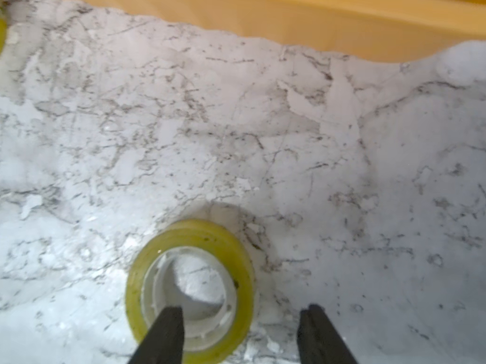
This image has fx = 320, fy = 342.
the tape roll at [191, 245] side relative to gripper (left/right) ... left
the tape roll at [191, 245] offset from the gripper tips along pointing direction ... 3.1 cm
